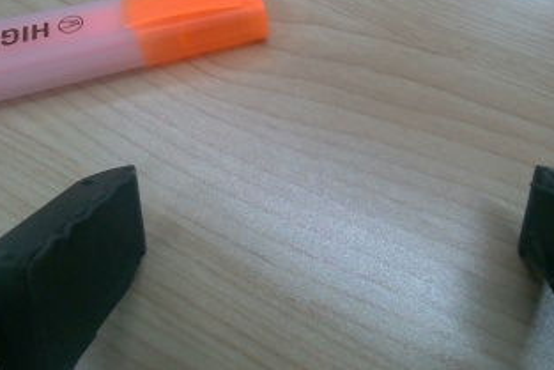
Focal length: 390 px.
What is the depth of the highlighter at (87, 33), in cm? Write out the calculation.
True size ≈ 2.2 cm
Edges: (81, 5), (97, 76)
Size in pixels = √((97 − 81)² + (76 − 5)²) = 73 px
Distance from the camera = focal length × true size / size in pixels = 390 × 2.2 / 73 = 11.8 cm
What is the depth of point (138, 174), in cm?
10.5
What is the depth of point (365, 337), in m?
0.088
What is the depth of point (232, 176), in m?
0.106
